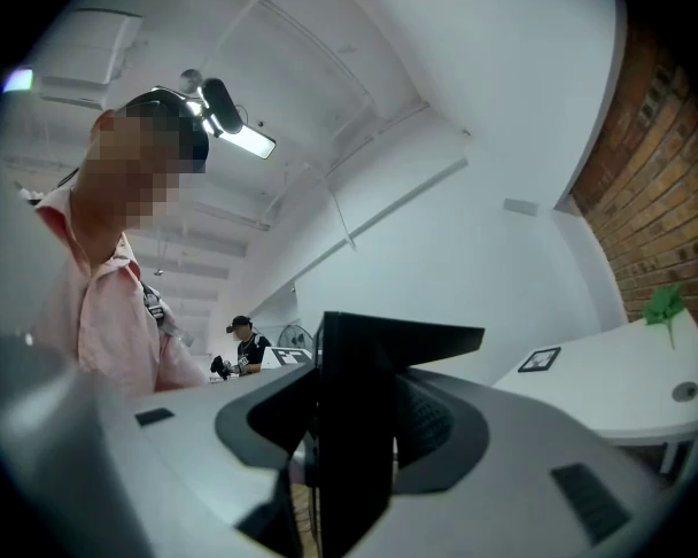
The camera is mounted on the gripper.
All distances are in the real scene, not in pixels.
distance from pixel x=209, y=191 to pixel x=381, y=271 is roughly 2.54 m
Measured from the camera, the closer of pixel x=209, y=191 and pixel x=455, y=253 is pixel x=455, y=253.
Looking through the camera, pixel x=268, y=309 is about 2.87 m away.
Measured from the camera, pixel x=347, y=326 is 0.08 m away.
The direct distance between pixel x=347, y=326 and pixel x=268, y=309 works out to 3.18 m.
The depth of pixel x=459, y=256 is 1.08 m.
